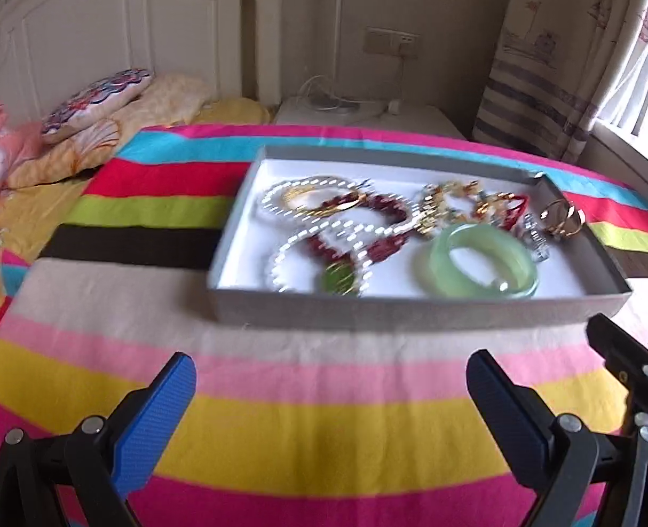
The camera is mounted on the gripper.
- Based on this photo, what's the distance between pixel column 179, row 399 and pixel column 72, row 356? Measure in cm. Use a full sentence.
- Pixel column 179, row 399 and pixel column 72, row 356 are 12.3 cm apart.
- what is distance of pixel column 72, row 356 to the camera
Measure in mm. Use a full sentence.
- The distance between the lens and pixel column 72, row 356 is 152 mm.
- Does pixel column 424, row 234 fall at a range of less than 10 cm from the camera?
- Nope.
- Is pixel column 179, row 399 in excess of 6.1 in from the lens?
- Nope.
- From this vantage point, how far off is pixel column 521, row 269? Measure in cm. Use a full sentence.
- From the viewpoint of this photo, pixel column 521, row 269 is 20.0 cm away.
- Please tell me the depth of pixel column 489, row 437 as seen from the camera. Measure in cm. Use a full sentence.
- The estimated depth of pixel column 489, row 437 from the camera is 13.3 cm.
